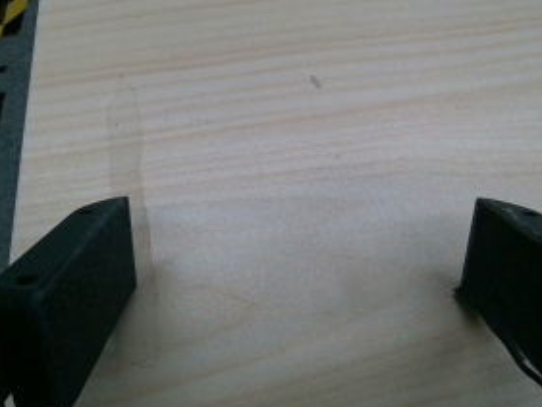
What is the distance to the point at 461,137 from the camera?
0.410 feet

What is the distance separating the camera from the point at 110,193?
11.7cm

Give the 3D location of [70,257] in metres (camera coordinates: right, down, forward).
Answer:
(-0.033, 0.009, 0.068)

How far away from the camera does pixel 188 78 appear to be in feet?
0.450

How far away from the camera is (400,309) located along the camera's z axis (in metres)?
0.101

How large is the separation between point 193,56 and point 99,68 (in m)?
0.032

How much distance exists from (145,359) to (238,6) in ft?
0.407

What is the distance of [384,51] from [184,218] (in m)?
0.088

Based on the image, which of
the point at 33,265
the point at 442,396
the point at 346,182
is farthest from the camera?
the point at 346,182

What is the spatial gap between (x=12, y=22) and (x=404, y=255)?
4.419ft

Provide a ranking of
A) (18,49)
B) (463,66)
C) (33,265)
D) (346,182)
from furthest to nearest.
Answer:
(18,49) → (463,66) → (346,182) → (33,265)

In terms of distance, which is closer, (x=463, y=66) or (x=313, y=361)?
(x=313, y=361)

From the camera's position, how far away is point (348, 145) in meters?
0.124

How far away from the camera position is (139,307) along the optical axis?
102 mm

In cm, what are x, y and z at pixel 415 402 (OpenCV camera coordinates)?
(3.2, 4.3, 9.2)

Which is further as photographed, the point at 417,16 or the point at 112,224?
the point at 417,16

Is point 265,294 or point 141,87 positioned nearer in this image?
point 265,294

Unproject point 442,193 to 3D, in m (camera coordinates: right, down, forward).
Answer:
(0.047, -0.003, 0.116)

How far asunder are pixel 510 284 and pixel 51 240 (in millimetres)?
83

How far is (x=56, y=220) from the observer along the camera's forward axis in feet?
0.372

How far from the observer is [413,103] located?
0.131 m

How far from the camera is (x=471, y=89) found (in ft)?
0.438

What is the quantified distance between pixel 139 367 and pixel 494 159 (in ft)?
0.361
